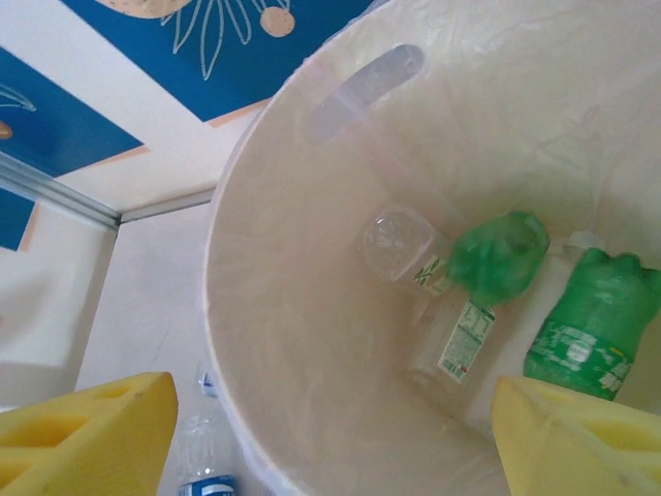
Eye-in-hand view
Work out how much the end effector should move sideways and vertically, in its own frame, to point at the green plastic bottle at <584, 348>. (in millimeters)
Right 163 millimeters; down 103 millimeters
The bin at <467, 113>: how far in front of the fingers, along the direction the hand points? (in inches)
9.1 inches
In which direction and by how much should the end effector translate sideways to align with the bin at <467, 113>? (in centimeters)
Right 9.5 centimeters
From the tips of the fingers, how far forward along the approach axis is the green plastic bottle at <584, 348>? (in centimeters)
13.6 centimeters
